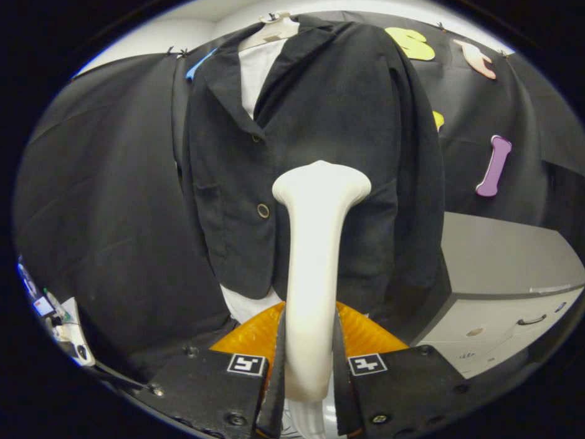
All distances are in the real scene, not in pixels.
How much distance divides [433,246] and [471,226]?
17.3 centimetres

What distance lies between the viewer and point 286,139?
24.8cm

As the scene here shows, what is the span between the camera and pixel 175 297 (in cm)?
97.2

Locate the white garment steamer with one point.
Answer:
(312,270)

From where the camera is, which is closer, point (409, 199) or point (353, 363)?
point (353, 363)

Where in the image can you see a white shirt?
(258, 68)

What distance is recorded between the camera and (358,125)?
0.208m

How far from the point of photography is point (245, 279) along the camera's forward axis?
0.309m

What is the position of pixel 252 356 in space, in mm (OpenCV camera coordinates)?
(-20, 68, 66)

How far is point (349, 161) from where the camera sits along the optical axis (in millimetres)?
219

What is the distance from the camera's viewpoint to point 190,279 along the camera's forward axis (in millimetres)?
1042

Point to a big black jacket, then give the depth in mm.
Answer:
(316, 153), 235 mm

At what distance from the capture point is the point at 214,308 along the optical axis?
1218mm

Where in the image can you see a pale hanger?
(275, 27)

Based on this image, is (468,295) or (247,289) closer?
(468,295)

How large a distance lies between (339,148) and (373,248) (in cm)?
14.7

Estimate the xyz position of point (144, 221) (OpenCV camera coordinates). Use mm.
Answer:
(-712, 3, 759)

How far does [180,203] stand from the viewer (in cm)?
90.7

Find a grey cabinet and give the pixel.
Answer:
[506, 277]

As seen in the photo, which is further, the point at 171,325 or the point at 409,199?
the point at 171,325

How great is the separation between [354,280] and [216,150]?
0.313 m

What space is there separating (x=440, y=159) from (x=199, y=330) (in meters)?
1.645

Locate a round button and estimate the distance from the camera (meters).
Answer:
(263, 211), 0.271 meters
